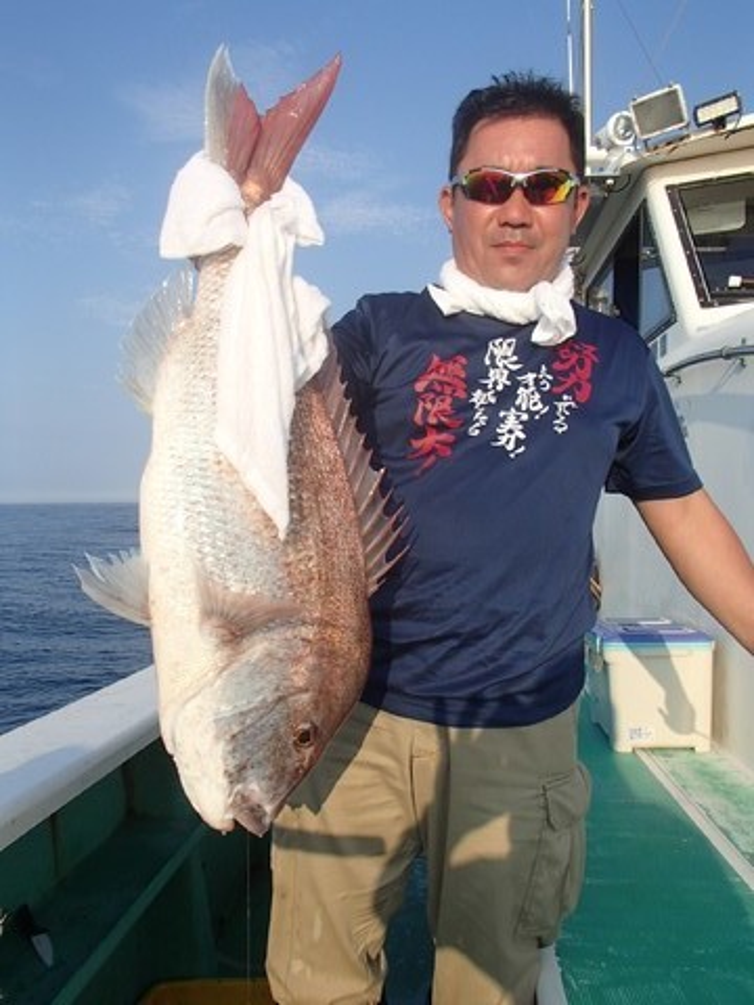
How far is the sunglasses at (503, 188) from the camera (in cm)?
98.2
